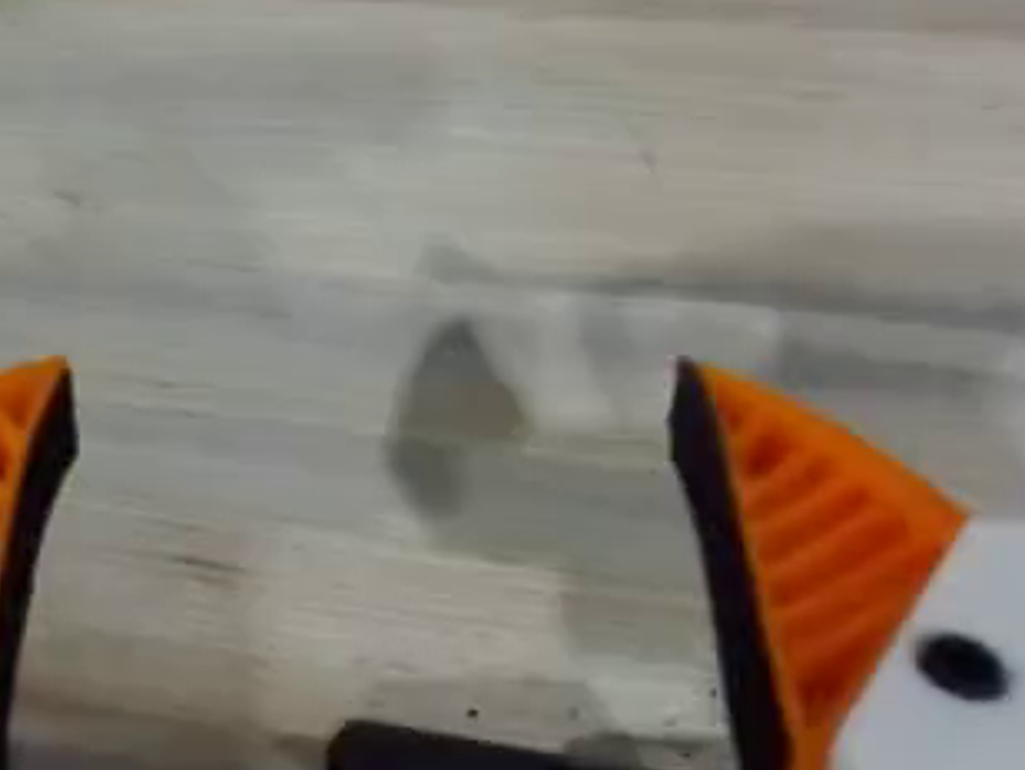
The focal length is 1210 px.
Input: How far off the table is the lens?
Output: 41.3 centimeters
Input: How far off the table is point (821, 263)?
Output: 0.0 centimeters
